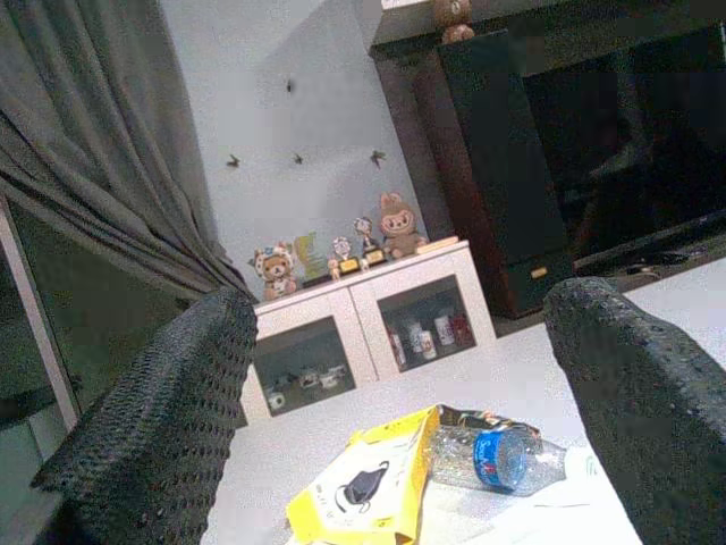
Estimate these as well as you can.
> Does the bottle seen at (499, 457) fall at a range of less than 900 millimeters from the camera?
yes
> What is the depth value of the spot at pixel (414, 277), in mm?
1252
> Between the spot at pixel (336, 252) and the spot at pixel (478, 326), which is nearer the lens?
spot at pixel (478, 326)
> Estimate how far from the lens the spot at pixel (190, 523) is. (Unit: mm)
69
> Let me know whether the spot at pixel (356, 439) is farther from the camera than 1000 millimeters.
no
